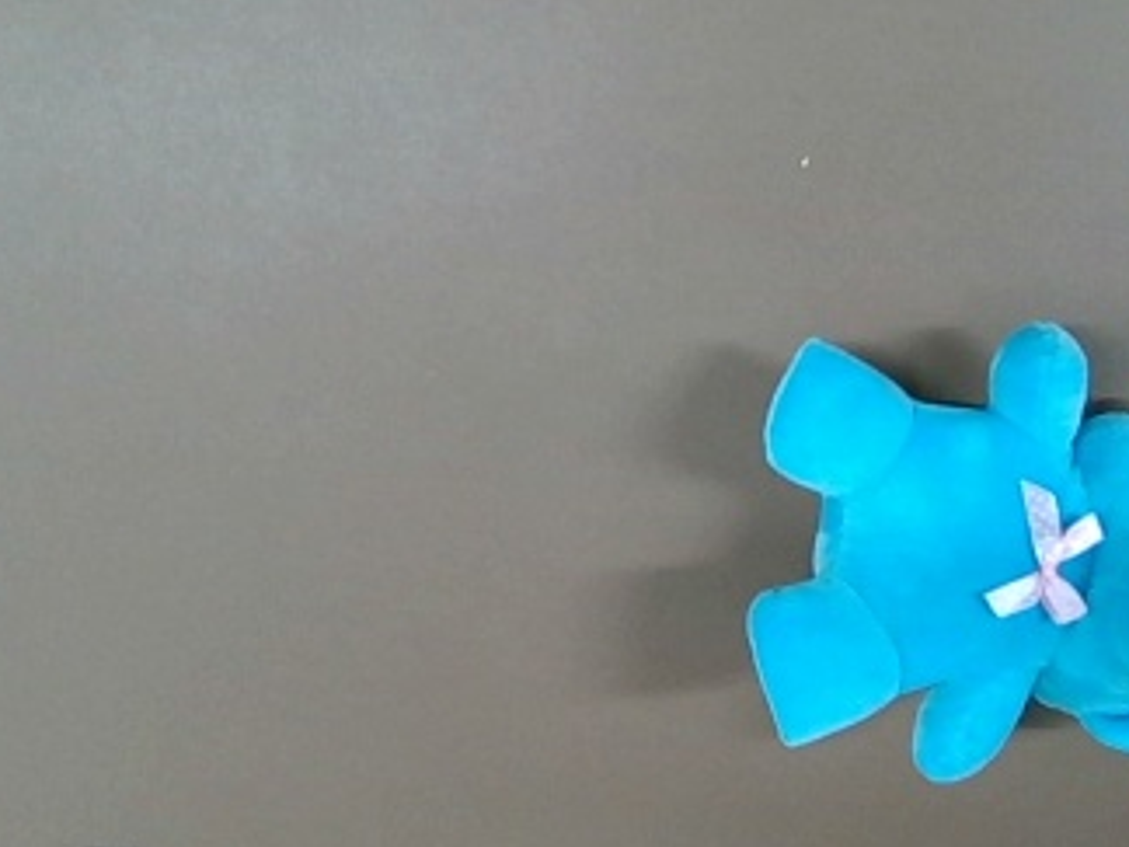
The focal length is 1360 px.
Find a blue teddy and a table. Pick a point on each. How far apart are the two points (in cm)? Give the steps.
Blue teddy: at (1008, 576), depth ~ 50.7 cm
Table: at (203, 99), depth ~ 53.1 cm
Difference across the image ~ 36.1 cm
Depth difference = 53.1 - 50.7 = 2.4 cm
Total distance = sqrt(difference across the image**2 + depth difference**2) = sqrt(36.1**2 + 2.4**2) = 36.2 cm
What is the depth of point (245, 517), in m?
0.560
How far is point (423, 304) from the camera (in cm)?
54.3
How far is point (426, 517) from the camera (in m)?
0.558
